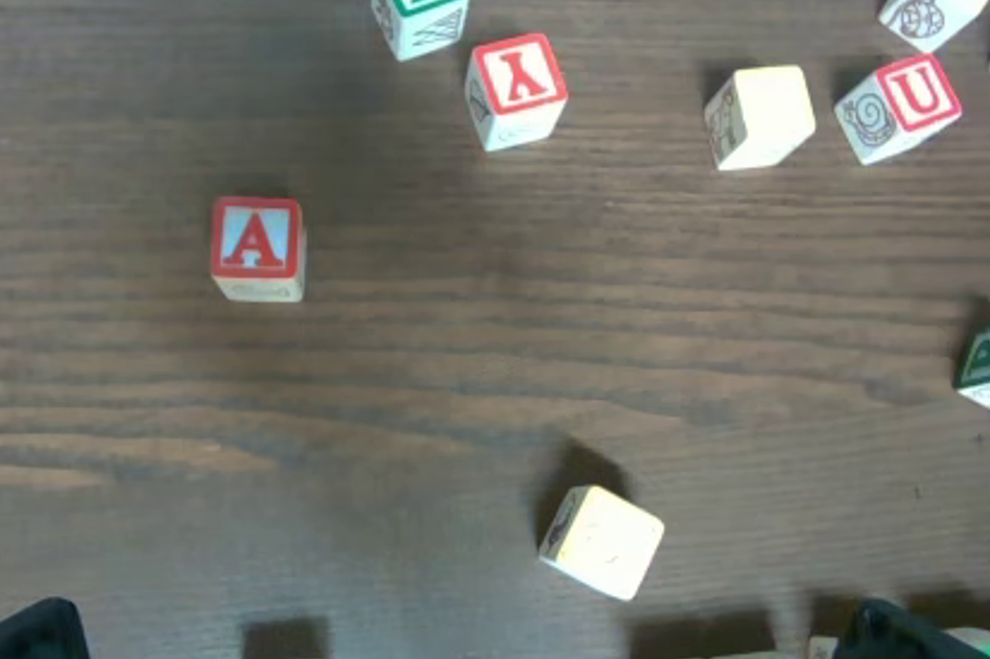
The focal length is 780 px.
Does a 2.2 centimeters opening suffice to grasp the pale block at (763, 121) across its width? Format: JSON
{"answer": false}
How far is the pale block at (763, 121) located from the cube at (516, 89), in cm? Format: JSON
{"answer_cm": 9.9}
